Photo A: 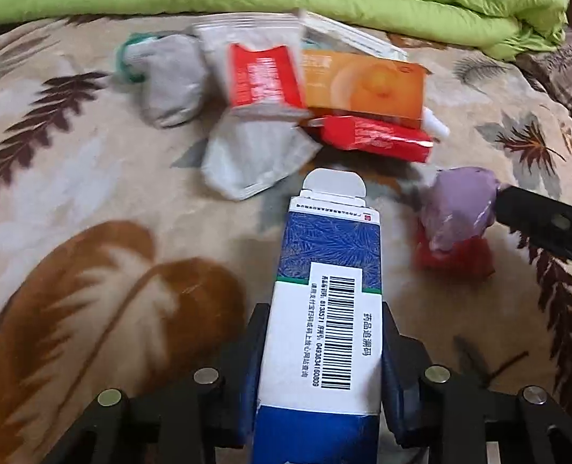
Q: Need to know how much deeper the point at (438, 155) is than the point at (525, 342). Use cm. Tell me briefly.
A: The point at (438, 155) sits 10 cm further back.
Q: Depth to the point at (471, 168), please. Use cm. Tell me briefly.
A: Somewhere near 17 cm.
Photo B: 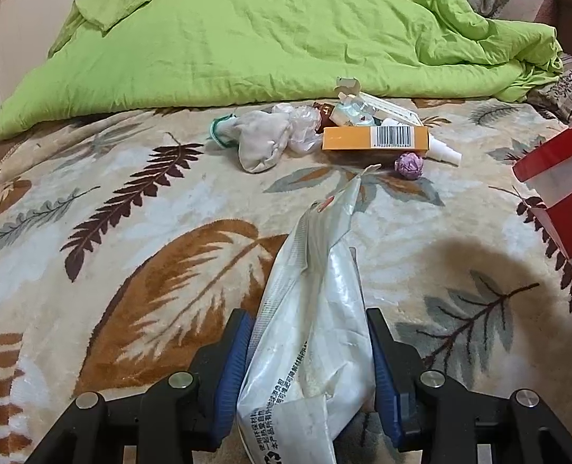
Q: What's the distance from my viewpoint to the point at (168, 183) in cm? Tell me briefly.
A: About 30 cm.
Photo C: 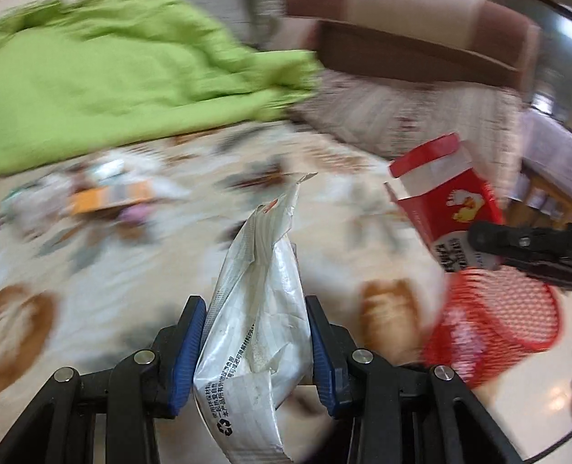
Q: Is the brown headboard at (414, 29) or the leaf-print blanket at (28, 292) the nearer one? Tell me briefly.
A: I'd say the leaf-print blanket.
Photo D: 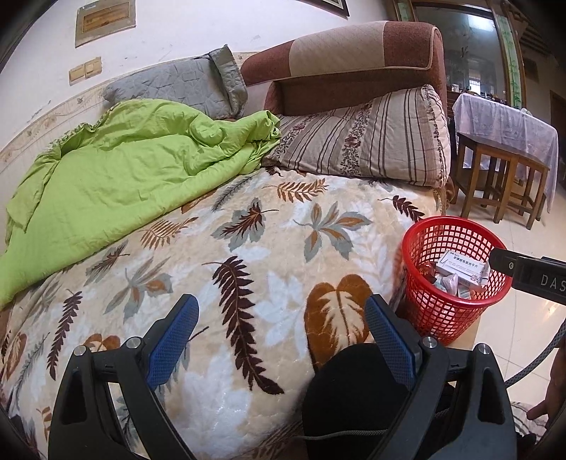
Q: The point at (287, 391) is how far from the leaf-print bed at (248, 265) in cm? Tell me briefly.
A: I get 20 cm.
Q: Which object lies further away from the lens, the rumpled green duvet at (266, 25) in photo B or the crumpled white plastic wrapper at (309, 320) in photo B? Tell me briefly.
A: Probably the rumpled green duvet.
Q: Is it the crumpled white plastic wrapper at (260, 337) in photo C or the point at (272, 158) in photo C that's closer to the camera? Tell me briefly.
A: The crumpled white plastic wrapper at (260, 337) in photo C.
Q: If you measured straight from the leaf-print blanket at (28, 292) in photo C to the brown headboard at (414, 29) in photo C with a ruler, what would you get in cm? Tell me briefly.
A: Roughly 97 cm in a straight line.
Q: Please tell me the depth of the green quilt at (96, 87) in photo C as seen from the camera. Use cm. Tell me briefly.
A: Estimated at 45 cm.
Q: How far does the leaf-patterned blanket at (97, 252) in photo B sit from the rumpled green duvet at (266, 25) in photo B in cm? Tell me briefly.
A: About 52 cm, straight-line.
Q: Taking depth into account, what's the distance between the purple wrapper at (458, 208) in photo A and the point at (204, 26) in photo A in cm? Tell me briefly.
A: Roughly 19 cm.
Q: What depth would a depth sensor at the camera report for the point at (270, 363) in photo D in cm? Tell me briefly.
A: Around 21 cm.
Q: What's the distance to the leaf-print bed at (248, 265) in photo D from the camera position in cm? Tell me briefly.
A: It's about 34 cm away.
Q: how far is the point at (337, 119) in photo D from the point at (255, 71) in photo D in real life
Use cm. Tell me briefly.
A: 55 cm
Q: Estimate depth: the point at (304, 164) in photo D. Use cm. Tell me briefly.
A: Roughly 64 cm from the viewpoint.
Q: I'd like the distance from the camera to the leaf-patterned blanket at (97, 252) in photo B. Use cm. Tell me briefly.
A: It's about 21 cm away.
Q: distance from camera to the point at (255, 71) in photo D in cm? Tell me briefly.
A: Roughly 86 cm.
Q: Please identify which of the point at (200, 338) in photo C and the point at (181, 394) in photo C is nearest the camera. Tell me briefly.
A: The point at (181, 394) in photo C is closer to the camera.
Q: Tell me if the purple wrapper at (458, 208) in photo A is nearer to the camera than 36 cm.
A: Yes.
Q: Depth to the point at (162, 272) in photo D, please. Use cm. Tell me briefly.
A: That's 36 cm.
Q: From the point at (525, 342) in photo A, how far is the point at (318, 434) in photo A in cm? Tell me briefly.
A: About 14 cm.
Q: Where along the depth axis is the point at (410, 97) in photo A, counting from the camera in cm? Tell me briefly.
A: Around 19 cm.
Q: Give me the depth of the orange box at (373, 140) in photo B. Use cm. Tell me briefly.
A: I'd estimate 29 cm.
